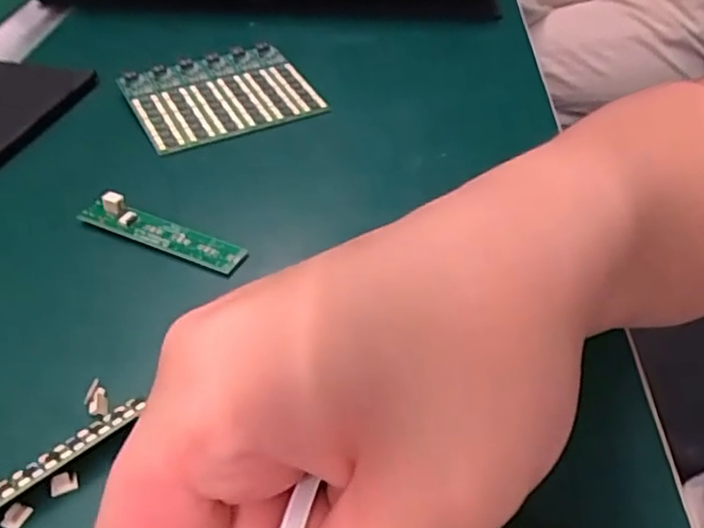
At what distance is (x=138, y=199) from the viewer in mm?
319

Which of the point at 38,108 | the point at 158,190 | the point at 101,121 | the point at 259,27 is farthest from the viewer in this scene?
the point at 259,27

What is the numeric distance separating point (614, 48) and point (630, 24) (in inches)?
2.51

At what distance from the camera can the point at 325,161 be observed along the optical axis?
1.156 ft

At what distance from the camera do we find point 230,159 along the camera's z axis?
0.351 meters

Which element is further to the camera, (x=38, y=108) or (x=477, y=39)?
(x=477, y=39)

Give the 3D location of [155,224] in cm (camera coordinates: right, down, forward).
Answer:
(-9.1, -1.8, 30.3)

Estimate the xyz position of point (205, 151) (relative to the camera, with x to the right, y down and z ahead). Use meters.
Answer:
(-0.080, -0.061, 0.356)

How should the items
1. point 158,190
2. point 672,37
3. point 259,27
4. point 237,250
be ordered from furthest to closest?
point 672,37 > point 259,27 > point 158,190 > point 237,250

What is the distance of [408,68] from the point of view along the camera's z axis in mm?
428

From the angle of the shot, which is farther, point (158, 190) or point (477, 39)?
point (477, 39)

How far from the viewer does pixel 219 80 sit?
399 millimetres

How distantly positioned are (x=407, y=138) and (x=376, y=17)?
17.5 cm

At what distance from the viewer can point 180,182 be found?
0.333 metres

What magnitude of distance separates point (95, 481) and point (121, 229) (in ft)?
0.413

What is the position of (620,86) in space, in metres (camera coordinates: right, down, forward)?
(0.366, -0.242, 0.893)

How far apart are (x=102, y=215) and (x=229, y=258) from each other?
0.068 m

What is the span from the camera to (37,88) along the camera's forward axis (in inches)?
16.69

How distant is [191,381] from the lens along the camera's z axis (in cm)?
10.6

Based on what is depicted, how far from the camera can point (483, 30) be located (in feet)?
1.591

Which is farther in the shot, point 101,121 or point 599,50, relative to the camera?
point 599,50

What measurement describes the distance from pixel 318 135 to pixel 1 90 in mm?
217

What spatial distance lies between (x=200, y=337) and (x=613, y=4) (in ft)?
3.204
